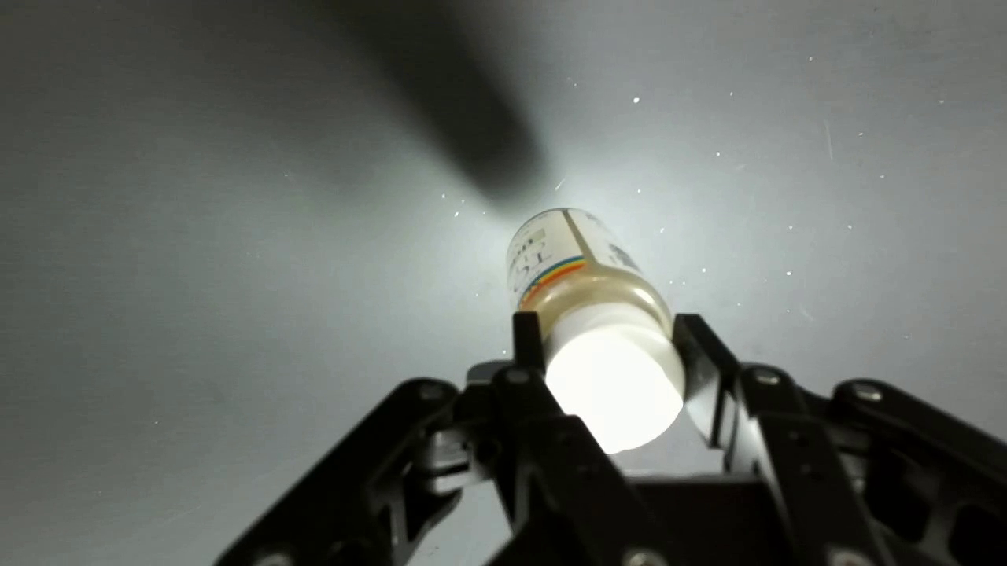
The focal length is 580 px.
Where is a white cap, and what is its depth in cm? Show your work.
Location: (614, 362)
Edges: (574, 310), (656, 437)
Span in the image = √((656 - 574)² + (437 - 310)²) = 151 px
True span ≈ 4.1 cm
Distance from the camera = focal length × true span / span in the image = 580 × 4.1 / 151 = 15.7 cm
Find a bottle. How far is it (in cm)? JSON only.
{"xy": [575, 277], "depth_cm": 16.9}
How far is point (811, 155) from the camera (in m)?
0.349
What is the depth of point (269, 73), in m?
0.309
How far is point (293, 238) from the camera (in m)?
0.341
